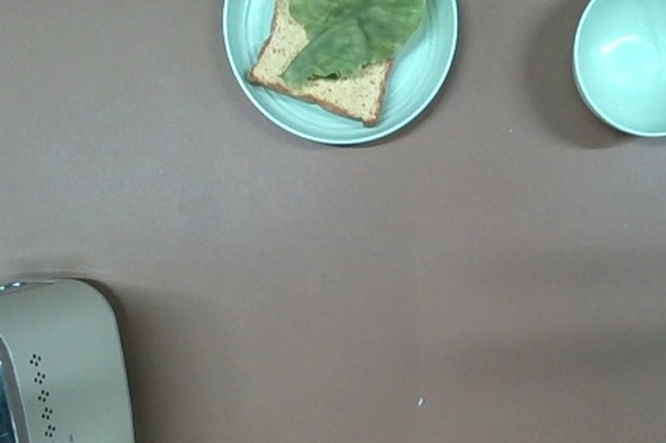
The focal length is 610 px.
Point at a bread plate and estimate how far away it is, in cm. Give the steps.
Pixel: (423, 61)
Edge pixels: (223, 28), (457, 28)
Size in pixels = 457 - 223 = 234 px
Physical size: about 19.9 cm
Depth = focal length * physical size / size in pixels = 610 * 19.9 / 234 = 51.9 cm
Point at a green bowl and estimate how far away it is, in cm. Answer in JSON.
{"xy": [655, 36], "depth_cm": 51.8}
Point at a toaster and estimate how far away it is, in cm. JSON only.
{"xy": [14, 435], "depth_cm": 39.9}
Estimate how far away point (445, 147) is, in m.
0.543
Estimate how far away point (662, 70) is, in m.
0.522
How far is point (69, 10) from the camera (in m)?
0.527
